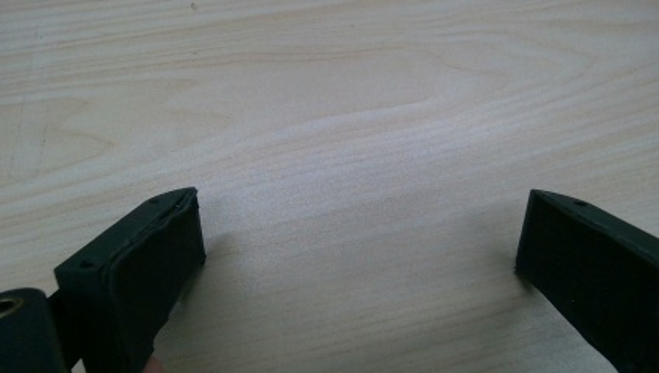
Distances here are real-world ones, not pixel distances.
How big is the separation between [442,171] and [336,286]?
0.172 feet

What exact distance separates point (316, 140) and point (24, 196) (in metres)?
0.099

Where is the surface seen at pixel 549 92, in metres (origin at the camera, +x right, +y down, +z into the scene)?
(0.085, -0.036, 0.129)

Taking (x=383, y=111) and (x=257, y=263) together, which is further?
(x=383, y=111)

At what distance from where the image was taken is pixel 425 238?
10.5 cm

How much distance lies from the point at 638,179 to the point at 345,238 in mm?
101

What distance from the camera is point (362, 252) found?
103 millimetres

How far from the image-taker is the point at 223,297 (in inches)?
3.85

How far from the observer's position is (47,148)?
11.9cm

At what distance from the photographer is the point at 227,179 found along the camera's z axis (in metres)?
0.114

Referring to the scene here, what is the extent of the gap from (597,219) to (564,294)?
1.9cm

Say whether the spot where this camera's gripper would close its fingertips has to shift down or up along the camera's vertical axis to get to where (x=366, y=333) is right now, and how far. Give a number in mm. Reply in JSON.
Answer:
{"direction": "down", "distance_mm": 33}

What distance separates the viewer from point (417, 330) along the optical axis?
0.094 meters

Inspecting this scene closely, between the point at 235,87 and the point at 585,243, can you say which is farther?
the point at 235,87

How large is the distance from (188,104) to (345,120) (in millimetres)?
60

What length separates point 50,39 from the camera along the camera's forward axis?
5.59 inches

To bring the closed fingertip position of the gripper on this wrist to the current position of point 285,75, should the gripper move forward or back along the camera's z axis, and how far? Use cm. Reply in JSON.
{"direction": "forward", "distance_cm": 2.0}

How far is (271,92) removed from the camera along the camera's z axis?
13.0 centimetres

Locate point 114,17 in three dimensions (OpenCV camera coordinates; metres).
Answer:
(-0.095, -0.075, 0.148)

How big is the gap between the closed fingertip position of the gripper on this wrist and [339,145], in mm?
24

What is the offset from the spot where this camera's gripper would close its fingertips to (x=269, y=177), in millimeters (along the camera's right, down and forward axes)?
(-30, -10, 1)

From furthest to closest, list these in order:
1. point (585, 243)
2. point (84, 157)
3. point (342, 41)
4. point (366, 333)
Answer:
point (342, 41) → point (84, 157) → point (366, 333) → point (585, 243)

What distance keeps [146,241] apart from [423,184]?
83 mm

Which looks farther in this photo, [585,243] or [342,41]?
[342,41]

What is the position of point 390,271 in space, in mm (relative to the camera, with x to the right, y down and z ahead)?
(18, 25, 101)

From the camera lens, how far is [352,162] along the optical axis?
0.117 meters

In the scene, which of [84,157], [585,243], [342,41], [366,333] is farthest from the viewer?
[342,41]
